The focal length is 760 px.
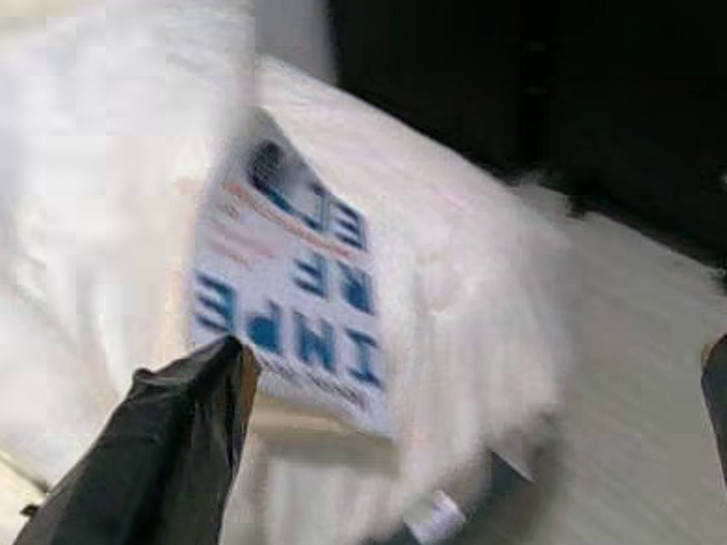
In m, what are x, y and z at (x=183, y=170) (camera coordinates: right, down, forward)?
(-0.130, -0.074, 0.553)

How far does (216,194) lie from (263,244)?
0.136ft

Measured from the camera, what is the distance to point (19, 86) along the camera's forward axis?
0.621 m

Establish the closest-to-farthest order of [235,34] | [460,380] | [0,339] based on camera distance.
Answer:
1. [0,339]
2. [460,380]
3. [235,34]

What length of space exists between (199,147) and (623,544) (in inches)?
25.31

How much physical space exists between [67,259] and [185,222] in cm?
7.8

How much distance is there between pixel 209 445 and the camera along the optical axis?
0.088 meters

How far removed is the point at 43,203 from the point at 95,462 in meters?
0.486

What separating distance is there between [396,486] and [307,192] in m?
0.204

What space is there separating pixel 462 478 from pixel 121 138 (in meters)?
0.353

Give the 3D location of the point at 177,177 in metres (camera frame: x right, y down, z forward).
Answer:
(-0.133, -0.068, 0.547)

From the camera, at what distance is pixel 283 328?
436 millimetres

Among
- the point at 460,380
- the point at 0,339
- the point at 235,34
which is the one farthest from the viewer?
the point at 235,34

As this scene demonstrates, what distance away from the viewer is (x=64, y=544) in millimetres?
66

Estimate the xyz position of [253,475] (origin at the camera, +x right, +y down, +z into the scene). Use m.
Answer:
(-0.060, 0.111, 0.414)

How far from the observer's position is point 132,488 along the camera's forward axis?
2.79 inches

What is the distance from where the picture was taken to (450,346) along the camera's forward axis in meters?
0.518

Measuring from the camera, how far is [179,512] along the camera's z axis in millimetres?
77

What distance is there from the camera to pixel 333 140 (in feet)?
2.052

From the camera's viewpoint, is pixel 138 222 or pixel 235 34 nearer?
pixel 138 222

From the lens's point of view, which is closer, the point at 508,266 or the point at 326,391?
the point at 326,391

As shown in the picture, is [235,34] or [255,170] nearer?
[255,170]

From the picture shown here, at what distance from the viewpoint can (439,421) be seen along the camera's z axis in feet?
1.644
